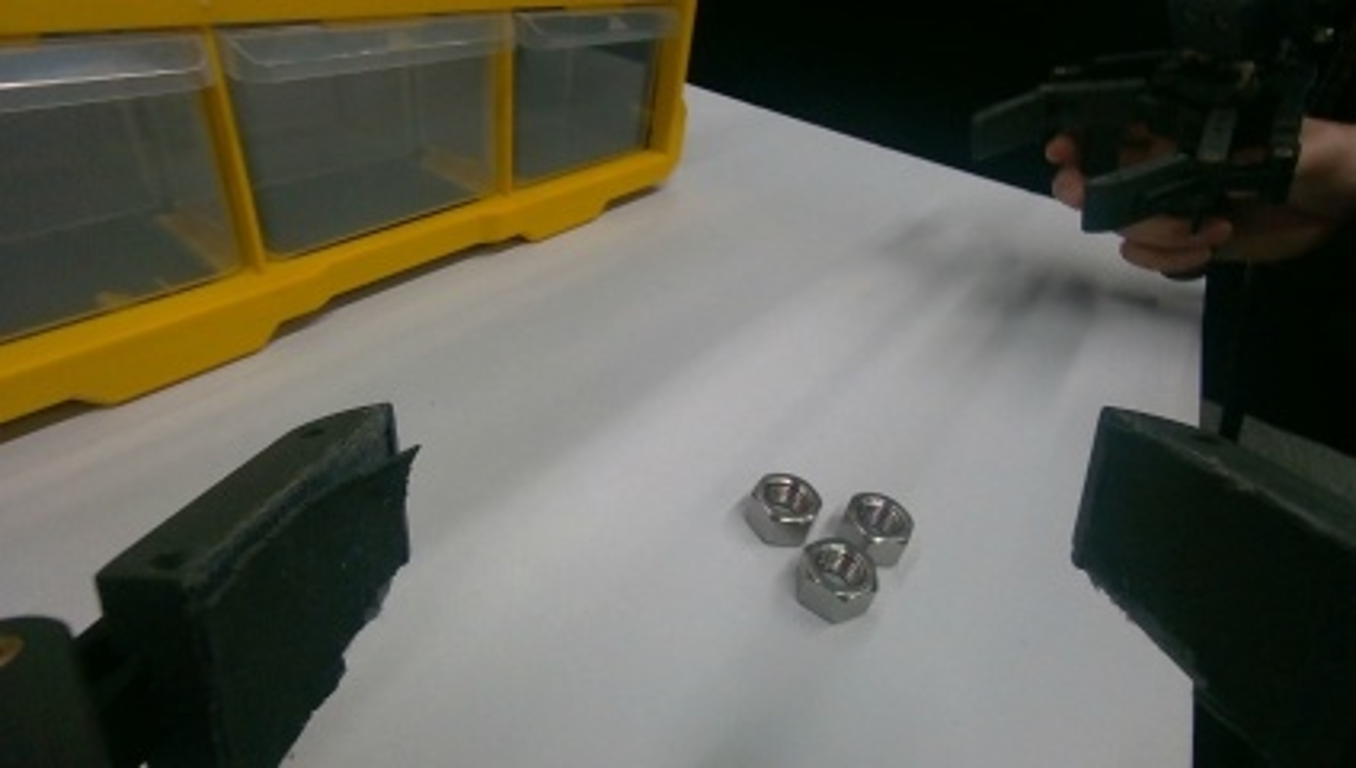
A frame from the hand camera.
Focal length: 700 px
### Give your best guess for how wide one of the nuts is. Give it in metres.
0.022 meters

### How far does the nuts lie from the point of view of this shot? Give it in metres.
0.196 meters

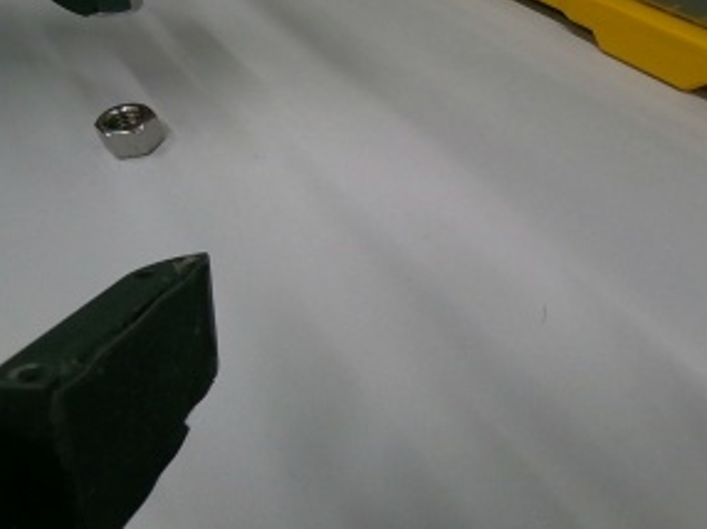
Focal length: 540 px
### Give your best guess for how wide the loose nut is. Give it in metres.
0.023 meters

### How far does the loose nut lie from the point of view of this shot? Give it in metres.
0.207 meters

